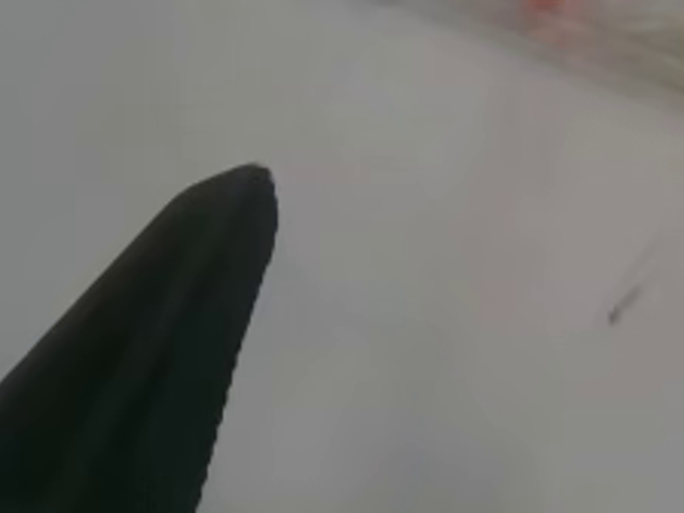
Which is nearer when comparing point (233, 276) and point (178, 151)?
point (233, 276)

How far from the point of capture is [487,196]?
0.35m

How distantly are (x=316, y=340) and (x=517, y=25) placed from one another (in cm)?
14.0

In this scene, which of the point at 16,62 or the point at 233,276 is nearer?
the point at 233,276

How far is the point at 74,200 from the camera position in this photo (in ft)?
1.29

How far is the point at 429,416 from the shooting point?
1.071 ft

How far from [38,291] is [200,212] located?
0.932 feet

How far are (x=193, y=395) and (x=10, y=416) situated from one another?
0.02 meters

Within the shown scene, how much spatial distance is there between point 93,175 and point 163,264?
11.81 inches

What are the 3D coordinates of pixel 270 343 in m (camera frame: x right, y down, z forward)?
(-0.023, 0.030, 0.351)

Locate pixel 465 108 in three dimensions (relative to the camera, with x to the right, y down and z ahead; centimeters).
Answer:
(4.6, -5.5, 36.6)

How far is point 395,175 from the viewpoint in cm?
36.3

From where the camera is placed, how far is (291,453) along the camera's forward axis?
0.34 meters

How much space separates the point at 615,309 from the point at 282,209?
0.12 metres

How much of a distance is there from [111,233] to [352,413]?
115mm

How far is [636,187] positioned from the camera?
337mm

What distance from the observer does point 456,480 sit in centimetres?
31.6

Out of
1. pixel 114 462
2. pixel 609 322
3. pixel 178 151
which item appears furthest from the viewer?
pixel 178 151

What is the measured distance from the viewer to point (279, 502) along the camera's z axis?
0.33m

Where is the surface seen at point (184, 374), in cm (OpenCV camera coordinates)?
(-1.4, 1.1, 10.0)

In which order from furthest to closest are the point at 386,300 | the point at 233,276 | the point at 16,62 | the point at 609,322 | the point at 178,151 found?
1. the point at 16,62
2. the point at 178,151
3. the point at 386,300
4. the point at 609,322
5. the point at 233,276

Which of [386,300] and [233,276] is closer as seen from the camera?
[233,276]

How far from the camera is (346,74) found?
0.38 meters
